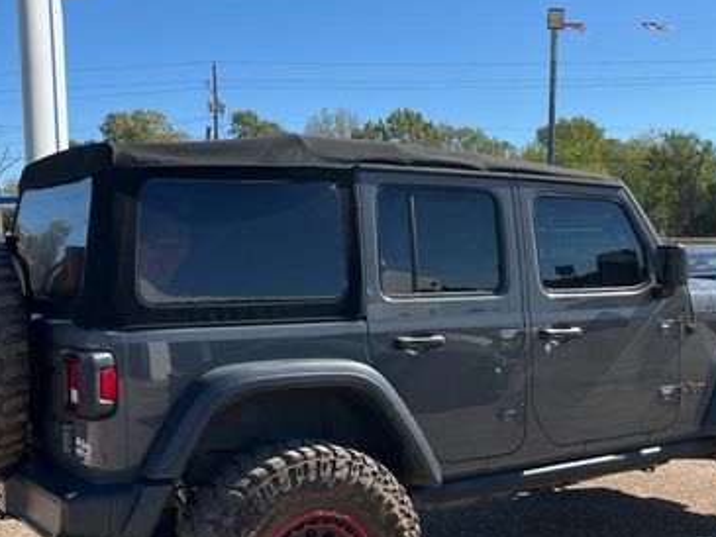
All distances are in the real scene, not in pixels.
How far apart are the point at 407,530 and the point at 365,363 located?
0.62m

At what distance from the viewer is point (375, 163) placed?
3416 millimetres

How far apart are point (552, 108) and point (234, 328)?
26352 millimetres

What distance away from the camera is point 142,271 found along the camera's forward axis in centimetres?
295

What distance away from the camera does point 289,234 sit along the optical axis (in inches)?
127

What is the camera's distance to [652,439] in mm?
4067

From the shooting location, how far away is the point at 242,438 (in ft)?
10.4

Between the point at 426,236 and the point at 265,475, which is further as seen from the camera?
the point at 426,236

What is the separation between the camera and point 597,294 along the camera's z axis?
3.88 metres

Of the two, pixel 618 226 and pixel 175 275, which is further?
pixel 618 226

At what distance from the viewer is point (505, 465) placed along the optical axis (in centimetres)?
362

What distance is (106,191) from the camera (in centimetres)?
298

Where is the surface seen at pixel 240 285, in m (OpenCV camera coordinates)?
(-0.41, 0.06, 3.10)

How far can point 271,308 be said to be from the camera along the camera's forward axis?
312cm

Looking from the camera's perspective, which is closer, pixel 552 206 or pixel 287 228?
pixel 287 228

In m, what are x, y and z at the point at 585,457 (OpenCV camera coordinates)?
(1.03, 0.86, 3.86)

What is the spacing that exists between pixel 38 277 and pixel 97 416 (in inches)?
40.2

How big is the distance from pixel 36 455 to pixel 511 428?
1.85m

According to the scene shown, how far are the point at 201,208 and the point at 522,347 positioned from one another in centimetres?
144

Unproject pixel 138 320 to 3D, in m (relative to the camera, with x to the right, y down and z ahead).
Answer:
(-0.72, 0.17, 2.89)

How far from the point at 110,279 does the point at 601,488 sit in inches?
150
